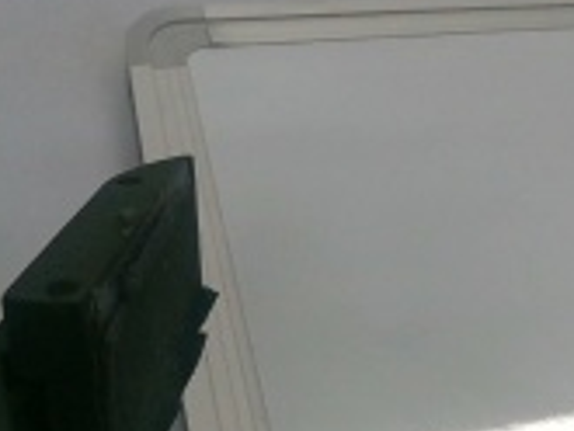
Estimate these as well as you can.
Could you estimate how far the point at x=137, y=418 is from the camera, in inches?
3.2 inches.
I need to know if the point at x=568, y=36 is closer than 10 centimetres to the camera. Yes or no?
No.
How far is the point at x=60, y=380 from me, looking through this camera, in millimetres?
73 millimetres.
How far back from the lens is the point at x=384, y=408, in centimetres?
17.5 centimetres.
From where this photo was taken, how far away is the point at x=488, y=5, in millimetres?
258 millimetres.
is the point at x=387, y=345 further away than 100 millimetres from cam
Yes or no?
Yes.
